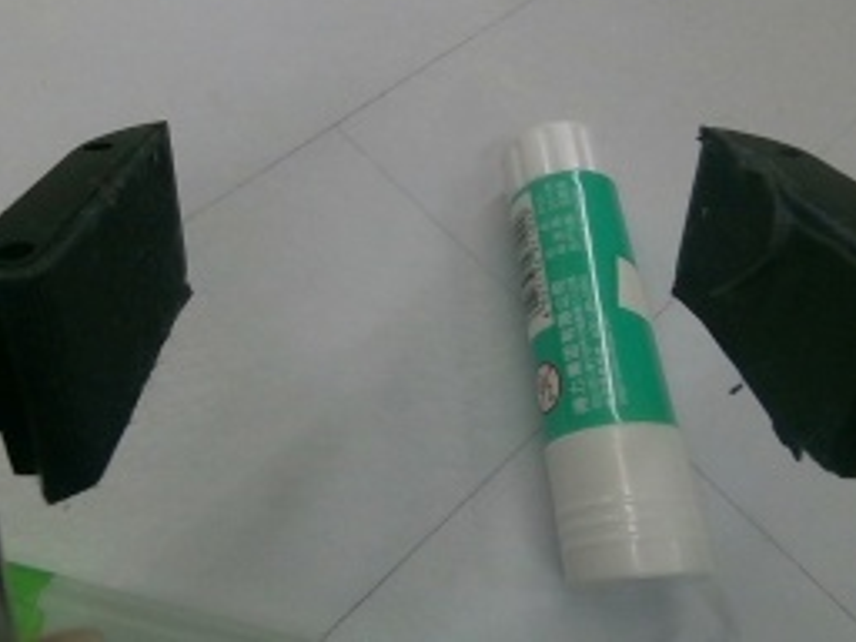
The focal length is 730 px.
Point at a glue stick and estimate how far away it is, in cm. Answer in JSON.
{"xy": [593, 342], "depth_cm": 13.9}
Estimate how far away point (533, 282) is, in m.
0.152
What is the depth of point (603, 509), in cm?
12.5
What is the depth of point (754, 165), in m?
0.092
